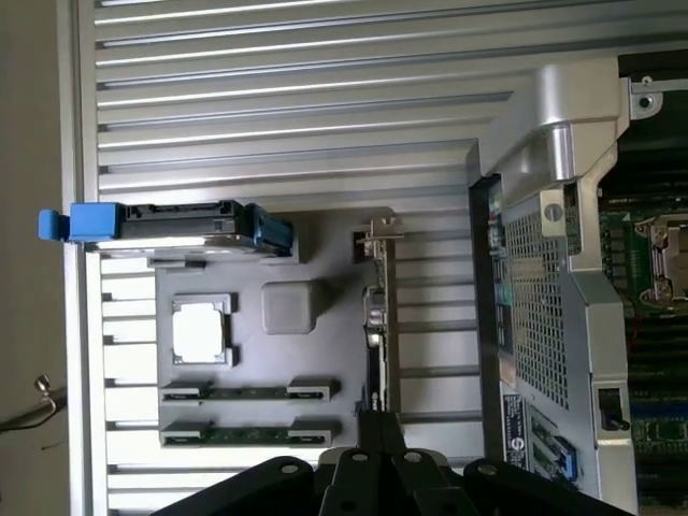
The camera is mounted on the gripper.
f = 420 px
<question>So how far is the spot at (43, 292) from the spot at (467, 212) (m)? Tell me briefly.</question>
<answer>Roughly 1.42 meters in a straight line.</answer>
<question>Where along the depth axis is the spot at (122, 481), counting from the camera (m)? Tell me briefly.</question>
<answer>I'd say 0.39 meters.</answer>
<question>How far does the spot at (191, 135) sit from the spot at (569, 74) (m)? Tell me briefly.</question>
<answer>Around 0.32 meters.</answer>
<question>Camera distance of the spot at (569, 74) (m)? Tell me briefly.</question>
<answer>It's 0.20 meters away.</answer>
